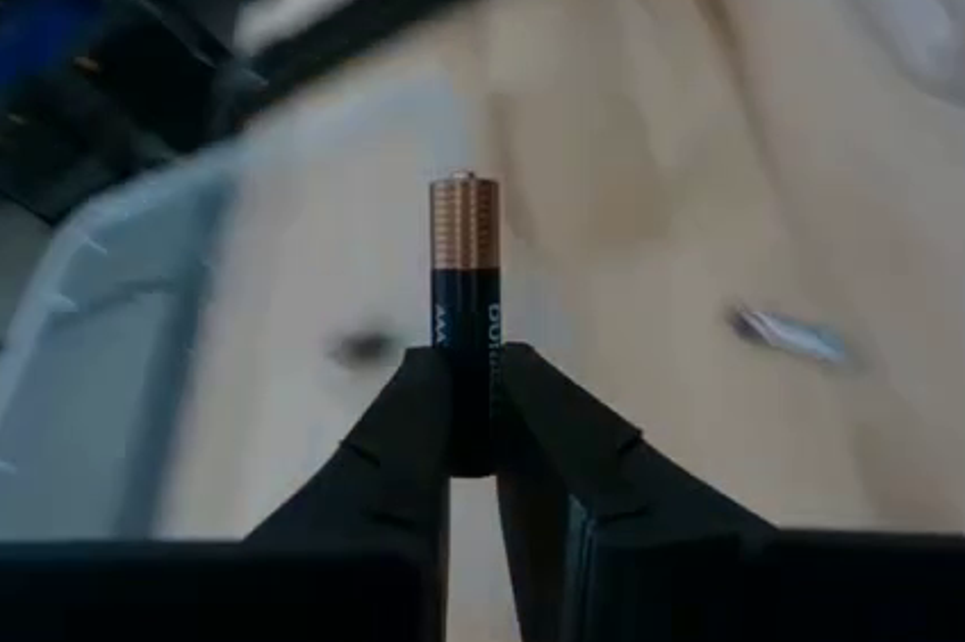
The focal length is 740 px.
Depth to the black-and-copper battery, please. Give it in centimetres. No need to be exact.
Answer: 11
How big is the black-and-copper battery along its longest side? Give it in centimetres. No need to be exact.
Answer: 4
